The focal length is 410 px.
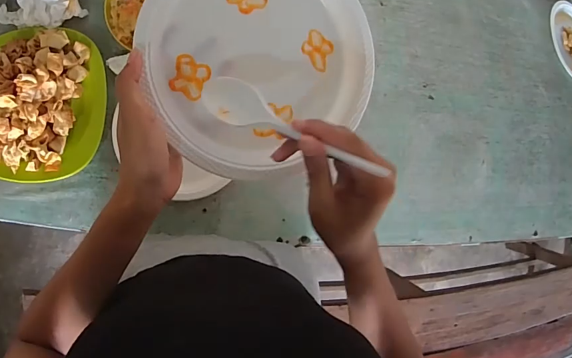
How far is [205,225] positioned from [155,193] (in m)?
0.34

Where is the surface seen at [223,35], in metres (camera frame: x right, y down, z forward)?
(-0.051, -0.122, 0.331)

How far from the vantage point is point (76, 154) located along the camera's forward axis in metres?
0.56

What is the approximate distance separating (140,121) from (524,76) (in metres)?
0.85

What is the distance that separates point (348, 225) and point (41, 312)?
0.28 m

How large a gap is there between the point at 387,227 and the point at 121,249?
0.49m

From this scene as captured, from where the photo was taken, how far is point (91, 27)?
580 millimetres

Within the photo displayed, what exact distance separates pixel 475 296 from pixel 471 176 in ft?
1.53

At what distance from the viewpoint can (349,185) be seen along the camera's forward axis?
0.29 m

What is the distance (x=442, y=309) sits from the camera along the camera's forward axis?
1017 millimetres

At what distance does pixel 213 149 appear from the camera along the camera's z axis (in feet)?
1.09

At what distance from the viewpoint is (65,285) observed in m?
0.31

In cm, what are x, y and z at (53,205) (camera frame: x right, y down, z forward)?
(-36.6, 5.0, 57.8)

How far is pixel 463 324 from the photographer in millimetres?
1032

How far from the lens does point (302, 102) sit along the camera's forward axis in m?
0.36

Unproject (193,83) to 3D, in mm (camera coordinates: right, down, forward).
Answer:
(-76, -79, 327)

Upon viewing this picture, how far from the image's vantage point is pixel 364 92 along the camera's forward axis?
1.168ft
